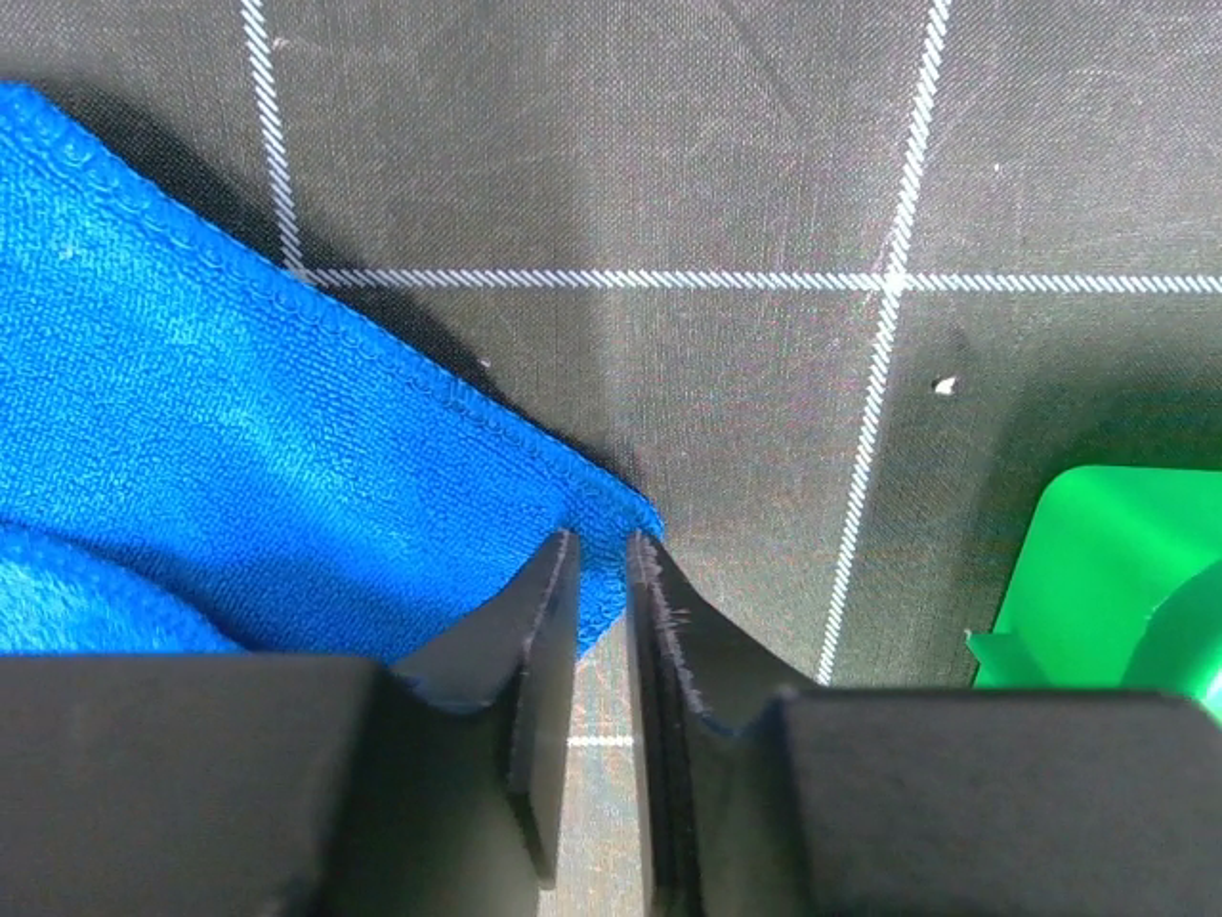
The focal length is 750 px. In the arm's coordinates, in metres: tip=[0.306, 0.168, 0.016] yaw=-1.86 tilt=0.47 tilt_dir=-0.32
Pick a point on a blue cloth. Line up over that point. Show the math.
Blue cloth: pixel (222, 438)
Where the gripper would land: (600, 540)
Error right in the image ≈ -0.068 m
Error up in the image ≈ 0.026 m
Image right, in the arm's axes = (cos(yaw), sin(yaw)) = (cos(-1.86), sin(-1.86)) = (-0.285, -0.958)
Image up, in the arm's axes = (-sin(yaw), cos(yaw)) = (0.958, -0.285)
Move = error right * image right + error up * image up = -0.068 * (-0.285, -0.958) + 0.026 * (0.958, -0.285) = (0.044, 0.058) m
Goal = tip + move = (0.306, 0.168) + (0.044, 0.058) = (0.350, 0.226) m
Length of the move = sqrt(0.044^2 + 0.058^2) = 0.073 m
Lined up before the move (within 0.02 m)? 0.073 >= 0.02, so no
